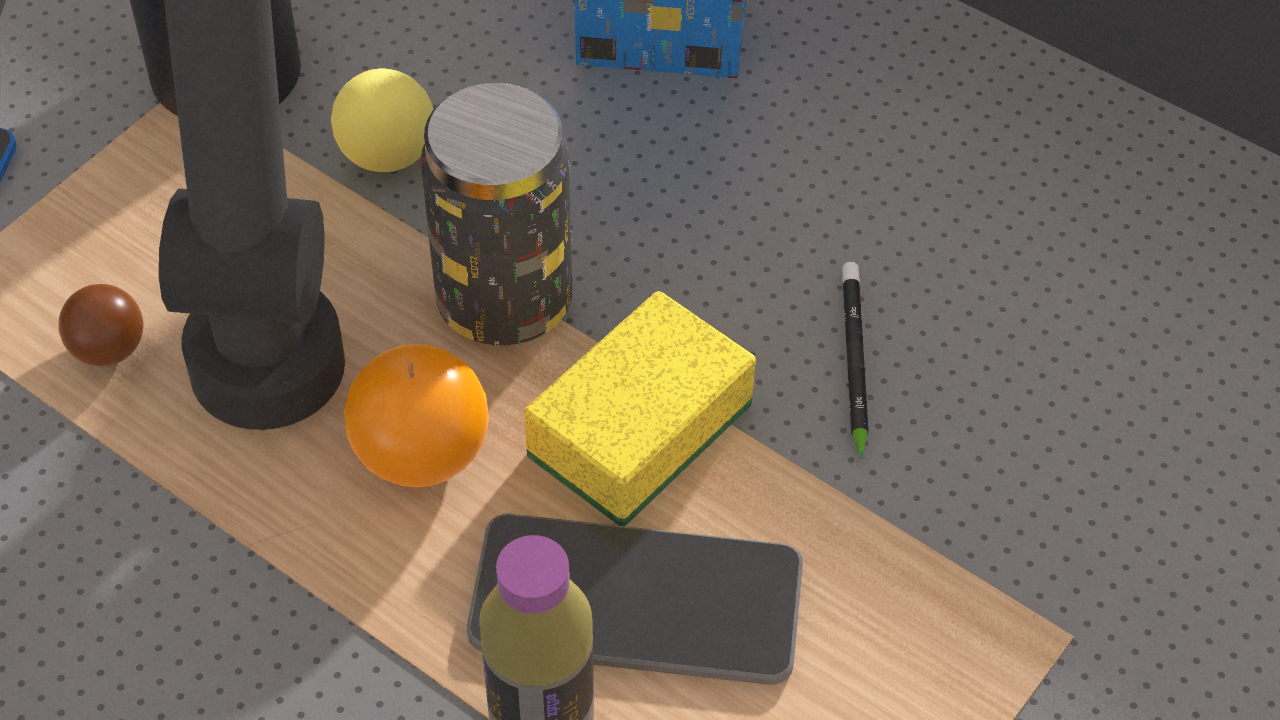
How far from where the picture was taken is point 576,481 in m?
1.071

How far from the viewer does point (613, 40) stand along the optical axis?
1242mm

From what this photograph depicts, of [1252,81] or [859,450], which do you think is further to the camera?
[1252,81]

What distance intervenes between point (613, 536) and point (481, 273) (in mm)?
148

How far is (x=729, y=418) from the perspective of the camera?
1100mm

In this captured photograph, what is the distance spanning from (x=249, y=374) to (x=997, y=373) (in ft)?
1.268

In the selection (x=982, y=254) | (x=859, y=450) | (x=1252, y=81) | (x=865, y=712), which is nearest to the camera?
(x=865, y=712)

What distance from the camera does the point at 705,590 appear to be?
1.039 m

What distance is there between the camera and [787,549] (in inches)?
41.49

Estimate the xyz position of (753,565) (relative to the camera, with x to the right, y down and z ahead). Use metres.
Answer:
(0.055, 0.100, 1.048)

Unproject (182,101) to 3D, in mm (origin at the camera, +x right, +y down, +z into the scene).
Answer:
(-207, -117, 976)

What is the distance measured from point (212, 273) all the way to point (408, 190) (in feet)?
0.664

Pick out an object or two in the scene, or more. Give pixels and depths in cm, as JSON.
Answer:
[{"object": "sponge", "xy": [639, 407], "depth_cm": 106.4}, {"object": "bottle", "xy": [537, 637], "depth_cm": 90.0}]

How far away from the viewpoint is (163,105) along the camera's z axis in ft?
4.058

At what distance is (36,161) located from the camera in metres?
1.214

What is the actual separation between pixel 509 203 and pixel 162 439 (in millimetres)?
221

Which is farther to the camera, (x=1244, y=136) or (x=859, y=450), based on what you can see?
(x=1244, y=136)

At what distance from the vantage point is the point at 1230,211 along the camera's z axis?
3.935ft
